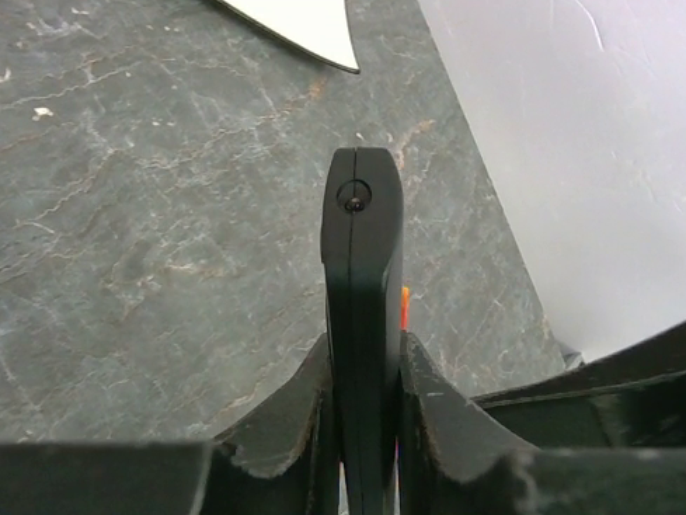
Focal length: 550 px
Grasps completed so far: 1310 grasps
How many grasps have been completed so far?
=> 1310 grasps
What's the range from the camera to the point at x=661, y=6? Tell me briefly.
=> About 22.1 in.
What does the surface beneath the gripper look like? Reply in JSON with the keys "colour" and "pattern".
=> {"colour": "grey", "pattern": "marble-like veins"}
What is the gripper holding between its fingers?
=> A slim black device, likely a remote control
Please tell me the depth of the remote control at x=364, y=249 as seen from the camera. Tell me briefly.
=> Depth: 3.4 in.
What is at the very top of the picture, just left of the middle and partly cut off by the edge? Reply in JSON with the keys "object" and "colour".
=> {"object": "flat item with a pointed corner and a dark edge", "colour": "white"}
